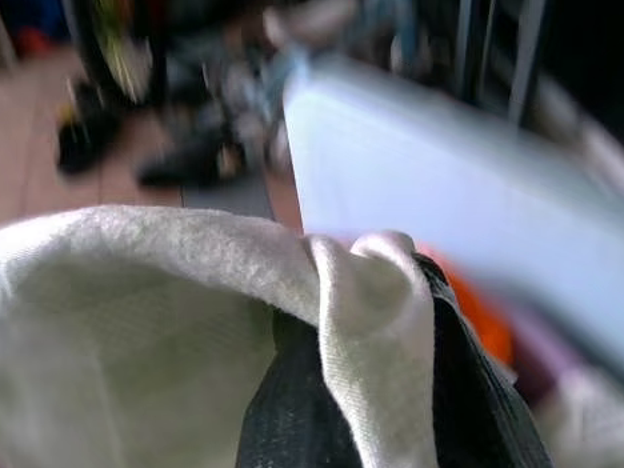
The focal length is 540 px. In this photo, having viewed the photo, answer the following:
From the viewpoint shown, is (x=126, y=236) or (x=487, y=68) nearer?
(x=126, y=236)

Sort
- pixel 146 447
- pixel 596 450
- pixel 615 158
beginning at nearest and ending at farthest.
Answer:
1. pixel 146 447
2. pixel 596 450
3. pixel 615 158

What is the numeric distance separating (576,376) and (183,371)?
18.8 centimetres

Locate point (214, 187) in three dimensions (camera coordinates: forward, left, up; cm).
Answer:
(109.9, 19.8, 9.5)

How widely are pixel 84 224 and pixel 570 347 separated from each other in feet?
0.815

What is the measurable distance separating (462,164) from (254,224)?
0.212 meters

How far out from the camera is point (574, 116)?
3.319 ft

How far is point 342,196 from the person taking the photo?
0.382 meters

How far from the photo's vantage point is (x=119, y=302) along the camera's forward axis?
0.085 m

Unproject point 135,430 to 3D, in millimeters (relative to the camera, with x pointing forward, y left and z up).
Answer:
(102, 33, -37)

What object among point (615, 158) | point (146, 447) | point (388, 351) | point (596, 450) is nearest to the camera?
point (388, 351)

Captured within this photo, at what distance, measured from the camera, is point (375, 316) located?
0.065 m

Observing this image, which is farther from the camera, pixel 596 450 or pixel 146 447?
pixel 596 450

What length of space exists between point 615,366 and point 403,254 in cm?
21.3

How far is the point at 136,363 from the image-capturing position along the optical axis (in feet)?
0.308

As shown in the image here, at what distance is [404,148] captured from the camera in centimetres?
29.6

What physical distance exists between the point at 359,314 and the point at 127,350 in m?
0.047

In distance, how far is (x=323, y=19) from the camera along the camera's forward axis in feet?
3.498

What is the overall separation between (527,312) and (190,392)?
0.191 metres

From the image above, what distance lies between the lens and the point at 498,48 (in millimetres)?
1095

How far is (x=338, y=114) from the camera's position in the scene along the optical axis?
33.7 cm

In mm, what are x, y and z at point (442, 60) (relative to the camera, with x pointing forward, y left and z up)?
(1193, -288, 385)

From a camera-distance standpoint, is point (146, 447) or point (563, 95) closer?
point (146, 447)
